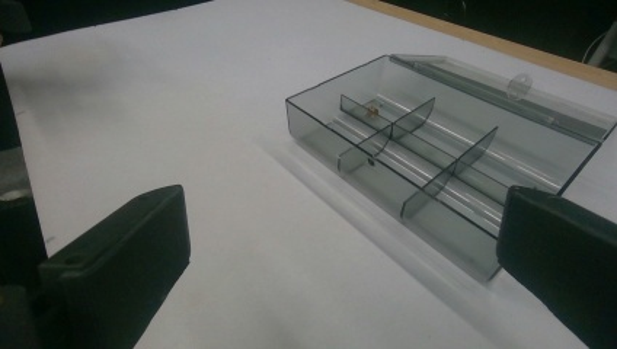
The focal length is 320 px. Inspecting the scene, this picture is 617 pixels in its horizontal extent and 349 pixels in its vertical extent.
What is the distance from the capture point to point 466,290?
0.599 ft

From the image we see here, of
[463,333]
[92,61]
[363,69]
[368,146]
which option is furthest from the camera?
[92,61]

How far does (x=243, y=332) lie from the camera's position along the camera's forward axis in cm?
16.7

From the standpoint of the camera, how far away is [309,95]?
261 millimetres

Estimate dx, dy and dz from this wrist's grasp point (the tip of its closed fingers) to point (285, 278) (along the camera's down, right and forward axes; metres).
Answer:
(0.056, -0.022, 0.077)

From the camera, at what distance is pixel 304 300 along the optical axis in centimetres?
18.0

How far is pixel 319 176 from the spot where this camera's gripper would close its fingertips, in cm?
13.7

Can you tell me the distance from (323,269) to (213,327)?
0.07 m

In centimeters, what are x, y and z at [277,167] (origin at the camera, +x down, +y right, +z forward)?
(-0.5, -2.5, 25.8)

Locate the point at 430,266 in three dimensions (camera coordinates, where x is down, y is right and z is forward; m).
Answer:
(0.057, 0.075, 0.193)

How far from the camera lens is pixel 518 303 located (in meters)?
0.18

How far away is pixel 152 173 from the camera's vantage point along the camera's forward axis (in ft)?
0.83

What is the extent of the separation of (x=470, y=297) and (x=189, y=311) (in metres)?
0.16

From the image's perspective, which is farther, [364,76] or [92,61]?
[92,61]

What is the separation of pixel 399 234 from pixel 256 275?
96 mm

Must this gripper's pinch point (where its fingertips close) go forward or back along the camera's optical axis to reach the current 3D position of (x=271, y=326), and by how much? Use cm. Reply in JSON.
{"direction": "forward", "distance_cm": 5.7}

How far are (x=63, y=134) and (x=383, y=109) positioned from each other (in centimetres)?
30.4

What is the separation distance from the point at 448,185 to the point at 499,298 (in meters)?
0.08

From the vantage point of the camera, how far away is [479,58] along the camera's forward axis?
387mm

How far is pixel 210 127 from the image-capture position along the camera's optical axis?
299mm

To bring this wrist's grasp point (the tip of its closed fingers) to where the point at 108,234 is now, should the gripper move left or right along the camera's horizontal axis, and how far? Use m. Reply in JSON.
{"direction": "left", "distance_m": 0.048}

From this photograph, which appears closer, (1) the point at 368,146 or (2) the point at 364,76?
(1) the point at 368,146

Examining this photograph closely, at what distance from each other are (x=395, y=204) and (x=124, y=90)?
316 mm

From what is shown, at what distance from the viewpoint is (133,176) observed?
25.2 centimetres

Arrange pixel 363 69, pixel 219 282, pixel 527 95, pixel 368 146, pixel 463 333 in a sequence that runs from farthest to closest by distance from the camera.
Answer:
pixel 527 95 > pixel 363 69 > pixel 368 146 > pixel 219 282 > pixel 463 333

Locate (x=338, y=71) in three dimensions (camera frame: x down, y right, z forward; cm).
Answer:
(-12.1, 3.6, 37.4)

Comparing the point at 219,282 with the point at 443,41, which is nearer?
the point at 219,282
